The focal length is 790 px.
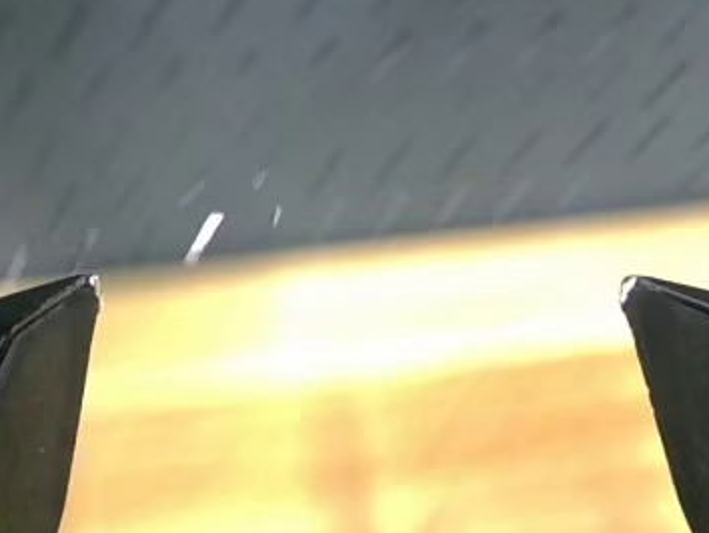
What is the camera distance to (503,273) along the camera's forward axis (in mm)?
321

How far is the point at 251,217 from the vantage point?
1.016 feet

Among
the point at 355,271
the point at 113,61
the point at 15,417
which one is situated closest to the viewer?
the point at 15,417

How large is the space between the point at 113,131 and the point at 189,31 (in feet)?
0.160

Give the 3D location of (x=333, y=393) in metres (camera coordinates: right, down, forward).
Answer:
(-0.008, 0.046, 0.290)

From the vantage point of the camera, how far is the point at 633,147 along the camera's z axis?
305mm

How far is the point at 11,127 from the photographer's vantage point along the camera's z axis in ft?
0.873

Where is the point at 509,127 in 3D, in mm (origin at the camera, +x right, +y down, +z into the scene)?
(56, -51, 292)

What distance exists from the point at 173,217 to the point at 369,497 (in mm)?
128

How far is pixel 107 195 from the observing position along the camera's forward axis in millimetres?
293

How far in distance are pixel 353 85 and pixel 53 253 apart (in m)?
0.138

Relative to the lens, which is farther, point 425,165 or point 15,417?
point 425,165

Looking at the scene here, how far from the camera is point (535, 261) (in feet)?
1.065

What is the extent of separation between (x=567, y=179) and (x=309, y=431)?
138 millimetres

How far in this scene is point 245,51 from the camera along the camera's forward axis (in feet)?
0.838

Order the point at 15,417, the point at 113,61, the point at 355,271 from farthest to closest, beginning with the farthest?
the point at 355,271 > the point at 113,61 > the point at 15,417

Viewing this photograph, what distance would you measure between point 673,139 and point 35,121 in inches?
9.13

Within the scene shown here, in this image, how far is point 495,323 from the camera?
30.4 centimetres

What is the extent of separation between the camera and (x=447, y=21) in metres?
0.257

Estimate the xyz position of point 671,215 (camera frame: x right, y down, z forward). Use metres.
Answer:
(0.128, -0.021, 0.330)

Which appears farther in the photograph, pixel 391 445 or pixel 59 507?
pixel 391 445

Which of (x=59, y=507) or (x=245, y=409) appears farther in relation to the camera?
(x=245, y=409)

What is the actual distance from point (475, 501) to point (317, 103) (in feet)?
0.472
